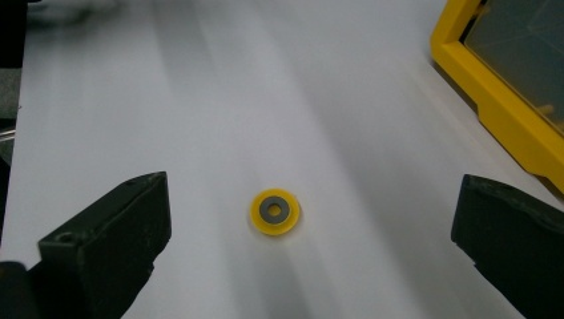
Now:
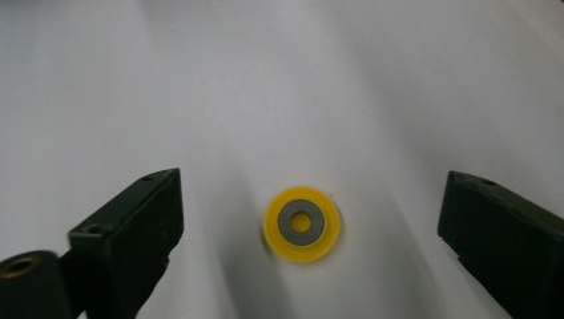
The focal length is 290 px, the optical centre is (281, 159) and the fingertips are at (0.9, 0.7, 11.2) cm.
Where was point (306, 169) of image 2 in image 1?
[279, 178]
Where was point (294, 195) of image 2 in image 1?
[270, 194]
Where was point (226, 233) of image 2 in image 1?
[223, 218]
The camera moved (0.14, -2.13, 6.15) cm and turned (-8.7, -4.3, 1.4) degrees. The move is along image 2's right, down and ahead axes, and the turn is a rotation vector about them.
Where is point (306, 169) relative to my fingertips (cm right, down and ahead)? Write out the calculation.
In image 1: (279, 178)
Lens distortion: small
Without the rotation = (279, 178) rotated by (8.7, 4.3, -1.4) degrees = (301, 134)
Shift in y = 134 − 169 = -35 px
Pixels from centre = 134 − 159 = -25 px
Depth = (focal length × move down − pixels from centre × move ahead) ÷ shift = (290 × (-2.13) − (-25) × 6.15) ÷ (-35) = (-617.7 − (-153.75)) ÷ (-35) = -463.95 ÷ (-35) = 13.3 cm
Right of the camera = (x − centre x) × depth ÷ focal length = (306 − 281) × 13.3 ÷ 290 = 1.1 cm
Down from the camera = (y − centre y) × depth ÷ focal length = (169 − 159) × 13.3 ÷ 290 = 0.5 cm
Offset = (right, down, depth) − fingertips = (1.1, 0.5, 13.3) − (0.9, 0.7, 11.2) = (0.2, -0.2, 2.1) cm
Would closing now pinch that exact spot? no
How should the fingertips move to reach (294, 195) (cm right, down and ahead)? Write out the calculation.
In image 1: (270, 194)
Lens distortion: small
Without the rotation = (270, 194) rotated by (8.7, 4.3, -1.4) degrees = (292, 150)
Shift in y = 150 − 195 = -45 px
Pixels from centre = 150 − 159 = -9 px
Depth = (focal length × move down − pixels from centre × move ahead) ÷ shift = (290 × (-2.13) − (-9) × 6.15) ÷ (-45) = (-617.7 − (-55.35)) ÷ (-45) = -562.35 ÷ (-45) = 12.5 cm
Right of the camera = (x − centre x) × depth ÷ focal length = (294 − 281) × 12.5 ÷ 290 = 0.6 cm
Down from the camera = (y − centre y) × depth ÷ focal length = (195 − 159) × 12.5 ÷ 290 = 1.6 cm
Offset = (right, down, depth) − fingertips = (0.6, 1.6, 12.5) − (0.9, 0.7, 11.2) = (-0.3, 0.9, 1.3) cm
Would closing now pinch that exact spot? maybe
